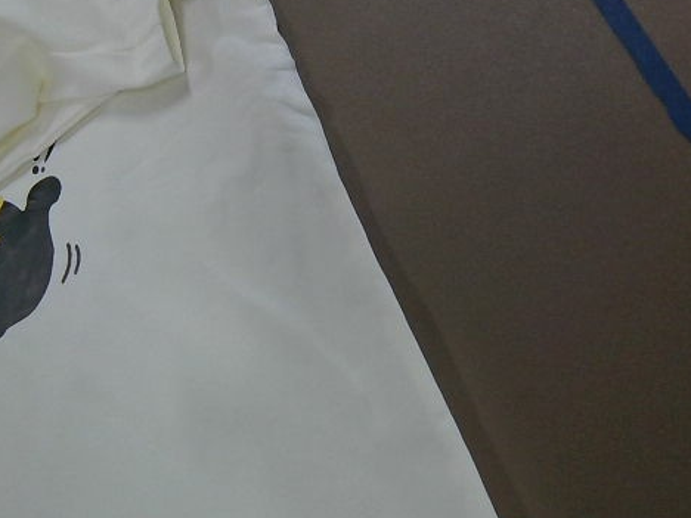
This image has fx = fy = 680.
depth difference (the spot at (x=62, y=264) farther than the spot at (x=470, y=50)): 6 centimeters
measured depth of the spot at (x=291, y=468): 30 centimeters
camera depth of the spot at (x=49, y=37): 38 centimeters
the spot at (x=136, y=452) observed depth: 33 centimeters
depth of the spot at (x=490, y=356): 28 centimeters
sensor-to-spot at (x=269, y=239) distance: 32 centimeters
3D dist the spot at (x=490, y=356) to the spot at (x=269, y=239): 11 centimeters
